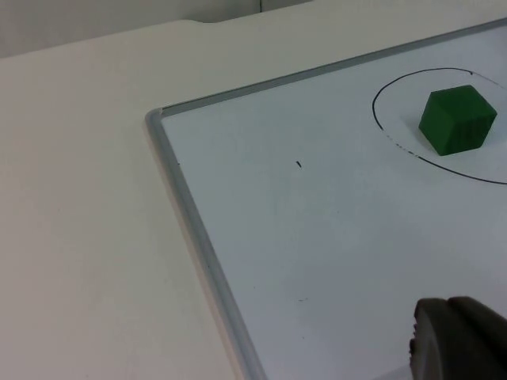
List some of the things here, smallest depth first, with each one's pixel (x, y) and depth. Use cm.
- whiteboard: [320, 214]; 48.0 cm
- green cube: [457, 119]; 49.2 cm

